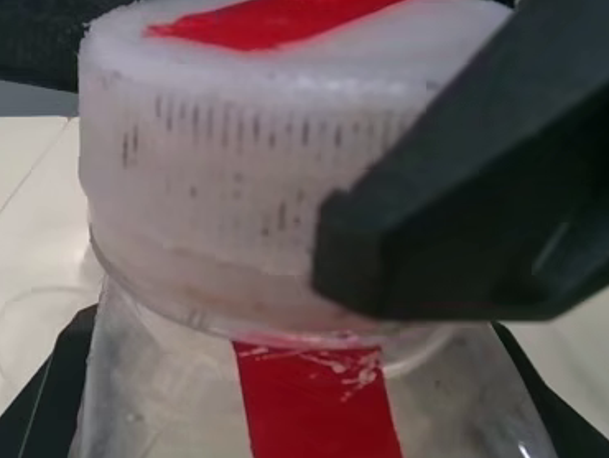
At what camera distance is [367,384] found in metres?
0.061

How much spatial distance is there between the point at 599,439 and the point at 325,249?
35mm

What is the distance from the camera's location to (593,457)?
0.218ft

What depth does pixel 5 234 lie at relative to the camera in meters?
0.386

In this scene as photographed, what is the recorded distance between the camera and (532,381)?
0.071m

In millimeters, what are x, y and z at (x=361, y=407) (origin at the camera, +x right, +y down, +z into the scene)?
(5, 16, 60)

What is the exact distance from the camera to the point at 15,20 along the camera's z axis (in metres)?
0.064

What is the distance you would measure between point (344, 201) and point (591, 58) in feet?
0.071

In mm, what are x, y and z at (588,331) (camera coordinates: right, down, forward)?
(135, 50, 329)

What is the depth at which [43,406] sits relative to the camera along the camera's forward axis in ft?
0.206

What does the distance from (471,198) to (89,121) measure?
3.3 centimetres

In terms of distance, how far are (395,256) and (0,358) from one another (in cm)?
27.9

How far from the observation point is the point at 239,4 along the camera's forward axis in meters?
0.066

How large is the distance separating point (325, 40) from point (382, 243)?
20mm

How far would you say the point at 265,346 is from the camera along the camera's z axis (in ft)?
0.199

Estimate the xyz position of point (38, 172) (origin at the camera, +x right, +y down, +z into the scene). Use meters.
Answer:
(-0.197, -0.043, 0.466)

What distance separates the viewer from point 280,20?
0.205 feet
